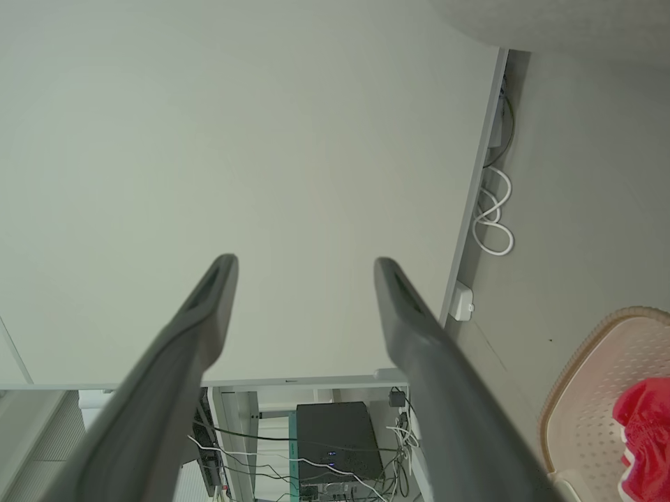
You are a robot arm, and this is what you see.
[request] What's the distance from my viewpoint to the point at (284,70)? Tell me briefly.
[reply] About 63.3 cm.
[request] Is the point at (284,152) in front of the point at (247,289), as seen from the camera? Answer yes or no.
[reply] Yes.
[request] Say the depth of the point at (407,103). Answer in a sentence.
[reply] That's 69.7 cm.
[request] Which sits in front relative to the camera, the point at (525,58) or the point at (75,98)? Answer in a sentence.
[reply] I'd say the point at (75,98).
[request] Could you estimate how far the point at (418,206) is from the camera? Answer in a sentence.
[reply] It's 81.1 cm away.
